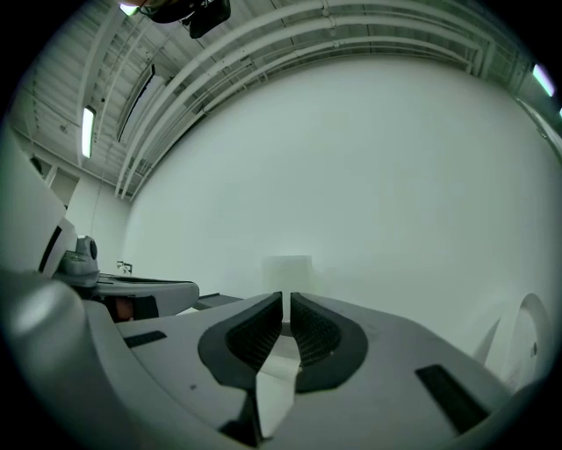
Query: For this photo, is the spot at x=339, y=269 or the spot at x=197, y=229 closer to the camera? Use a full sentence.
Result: Of the spot at x=339, y=269 and the spot at x=197, y=229, the lower depth value goes to the spot at x=339, y=269.
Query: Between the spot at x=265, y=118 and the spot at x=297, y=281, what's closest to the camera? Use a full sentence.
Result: Of the spot at x=265, y=118 and the spot at x=297, y=281, the one in front from the camera's view is the spot at x=297, y=281.
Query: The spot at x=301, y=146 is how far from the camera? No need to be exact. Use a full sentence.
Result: The camera depth at the spot at x=301, y=146 is 36 centimetres.
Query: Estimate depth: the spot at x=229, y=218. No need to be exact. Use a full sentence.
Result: Seen from the camera, the spot at x=229, y=218 lies at a depth of 39 centimetres.
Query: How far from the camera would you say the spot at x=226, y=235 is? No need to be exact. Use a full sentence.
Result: The camera is separated from the spot at x=226, y=235 by 38 centimetres.
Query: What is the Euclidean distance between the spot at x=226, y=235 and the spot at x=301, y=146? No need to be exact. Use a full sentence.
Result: Measured point to point, the spot at x=226, y=235 and the spot at x=301, y=146 are 35 centimetres apart.
